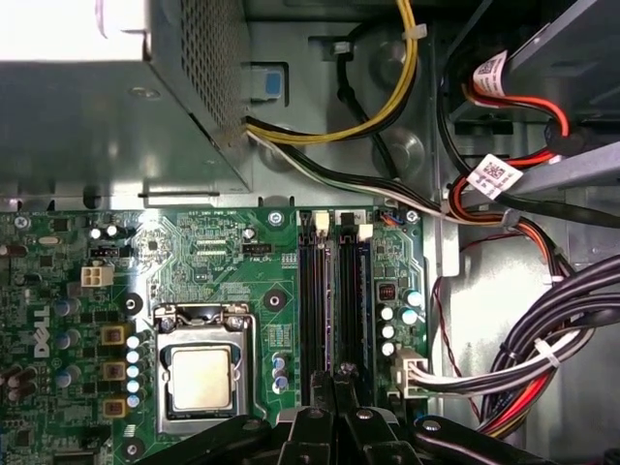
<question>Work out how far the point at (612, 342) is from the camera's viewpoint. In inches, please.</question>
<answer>about 8.9in</answer>
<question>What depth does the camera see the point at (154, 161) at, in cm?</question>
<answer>about 13.5cm</answer>
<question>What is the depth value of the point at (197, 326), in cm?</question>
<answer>about 19.7cm</answer>
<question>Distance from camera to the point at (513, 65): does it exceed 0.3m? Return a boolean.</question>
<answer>false</answer>
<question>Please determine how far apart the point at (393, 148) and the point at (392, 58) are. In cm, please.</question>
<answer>about 5.3cm</answer>
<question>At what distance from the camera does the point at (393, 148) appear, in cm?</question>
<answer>about 21.9cm</answer>
